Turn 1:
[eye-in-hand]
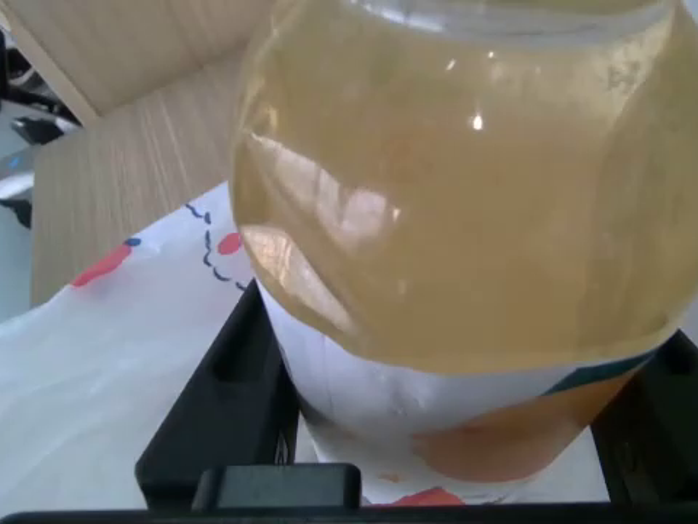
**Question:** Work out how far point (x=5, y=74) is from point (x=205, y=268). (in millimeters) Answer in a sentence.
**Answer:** The distance from point (x=5, y=74) to point (x=205, y=268) is 1613 millimeters.

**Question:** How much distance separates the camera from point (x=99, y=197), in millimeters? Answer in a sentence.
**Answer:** The camera is separated from point (x=99, y=197) by 404 millimeters.

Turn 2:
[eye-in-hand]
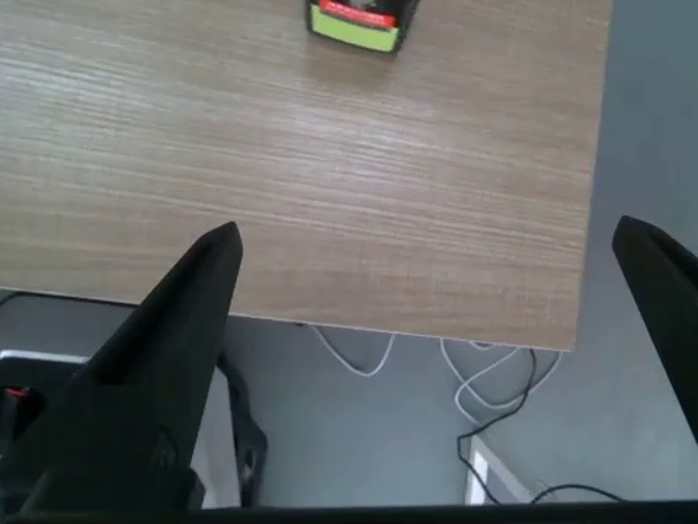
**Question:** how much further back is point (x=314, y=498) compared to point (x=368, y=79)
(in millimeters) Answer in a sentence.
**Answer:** Relative to point (x=368, y=79), point (x=314, y=498) is further back by 728 millimeters.

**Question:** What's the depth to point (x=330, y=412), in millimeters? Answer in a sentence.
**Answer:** The range from the camera to point (x=330, y=412) is 1050 millimeters.

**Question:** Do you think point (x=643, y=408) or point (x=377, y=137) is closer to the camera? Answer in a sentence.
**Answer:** Of point (x=377, y=137) and point (x=643, y=408), the one nearer the lens is point (x=377, y=137).

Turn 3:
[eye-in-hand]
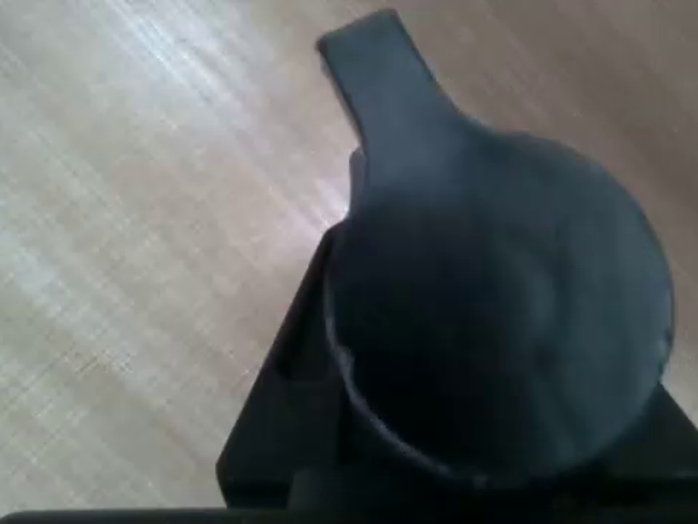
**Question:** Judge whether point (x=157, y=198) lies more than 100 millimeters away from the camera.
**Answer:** yes

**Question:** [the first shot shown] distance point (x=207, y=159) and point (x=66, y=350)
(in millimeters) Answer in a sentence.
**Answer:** Taking depth into account, point (x=207, y=159) and point (x=66, y=350) are 255 millimeters apart.

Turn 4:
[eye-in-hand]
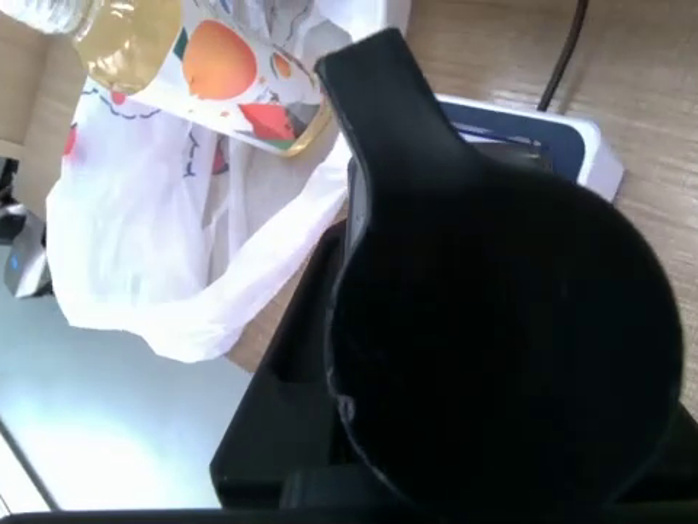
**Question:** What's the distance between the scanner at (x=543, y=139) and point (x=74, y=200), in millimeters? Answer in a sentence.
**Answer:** The scanner at (x=543, y=139) and point (x=74, y=200) sit about 281 millimeters from each other.

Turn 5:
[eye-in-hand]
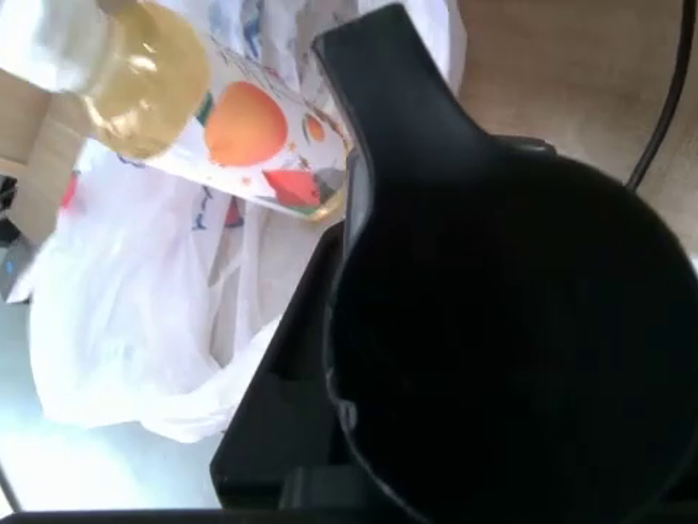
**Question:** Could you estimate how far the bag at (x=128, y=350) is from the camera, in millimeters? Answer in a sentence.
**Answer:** The bag at (x=128, y=350) sits 286 millimeters from the camera.

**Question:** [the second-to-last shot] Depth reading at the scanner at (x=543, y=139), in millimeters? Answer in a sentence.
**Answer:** Looking through the camera, the scanner at (x=543, y=139) is about 184 millimeters away.

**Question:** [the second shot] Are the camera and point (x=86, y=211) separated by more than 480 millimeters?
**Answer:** no

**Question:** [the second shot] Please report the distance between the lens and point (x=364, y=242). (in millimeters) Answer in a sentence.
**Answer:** Relative to the camera, point (x=364, y=242) sits at a depth of 315 millimeters.

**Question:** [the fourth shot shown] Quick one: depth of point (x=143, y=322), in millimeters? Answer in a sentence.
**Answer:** Point (x=143, y=322) sits 284 millimeters from the camera.

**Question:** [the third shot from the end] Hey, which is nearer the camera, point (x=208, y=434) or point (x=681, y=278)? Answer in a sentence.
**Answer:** Between point (x=681, y=278) and point (x=208, y=434), the nearer to the camera turns out to be point (x=208, y=434).

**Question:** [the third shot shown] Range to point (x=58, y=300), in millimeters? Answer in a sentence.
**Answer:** Point (x=58, y=300) sits 160 millimeters from the camera.

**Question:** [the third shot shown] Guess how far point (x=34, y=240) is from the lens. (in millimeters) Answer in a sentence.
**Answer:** The range from the camera to point (x=34, y=240) is 160 millimeters.

